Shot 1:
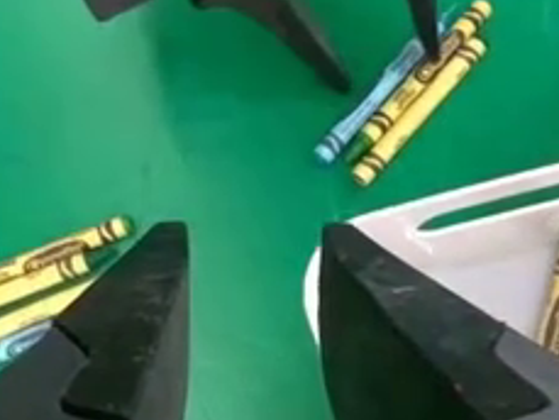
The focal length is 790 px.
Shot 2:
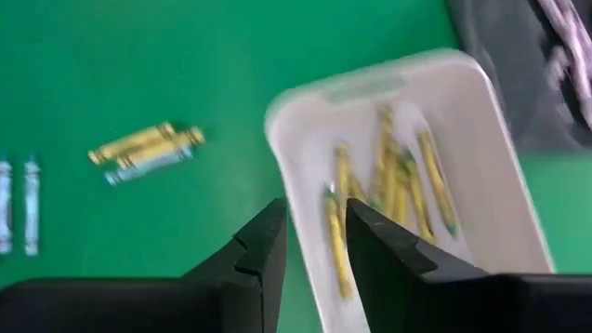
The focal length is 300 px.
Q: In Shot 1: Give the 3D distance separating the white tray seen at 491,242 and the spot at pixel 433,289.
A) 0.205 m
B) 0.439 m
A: A
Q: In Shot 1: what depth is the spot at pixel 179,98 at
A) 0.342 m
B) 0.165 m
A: A
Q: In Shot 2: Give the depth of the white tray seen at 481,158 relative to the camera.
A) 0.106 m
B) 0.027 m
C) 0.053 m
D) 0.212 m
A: D
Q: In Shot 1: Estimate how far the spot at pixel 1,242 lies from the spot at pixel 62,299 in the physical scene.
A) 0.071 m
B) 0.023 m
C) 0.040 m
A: C
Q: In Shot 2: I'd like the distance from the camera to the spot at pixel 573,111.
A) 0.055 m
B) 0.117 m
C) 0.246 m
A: C
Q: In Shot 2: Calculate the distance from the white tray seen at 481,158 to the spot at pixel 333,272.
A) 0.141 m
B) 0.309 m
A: A
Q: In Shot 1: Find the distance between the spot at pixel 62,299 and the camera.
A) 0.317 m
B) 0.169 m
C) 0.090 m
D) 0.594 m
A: A
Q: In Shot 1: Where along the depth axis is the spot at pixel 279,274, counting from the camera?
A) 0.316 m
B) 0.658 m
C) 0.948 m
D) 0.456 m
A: A
